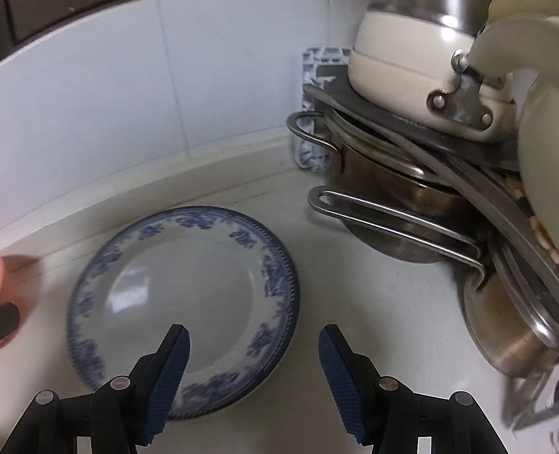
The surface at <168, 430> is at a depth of 5 inches.
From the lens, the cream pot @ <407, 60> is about 6 inches away.
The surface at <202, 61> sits 9 inches from the camera.
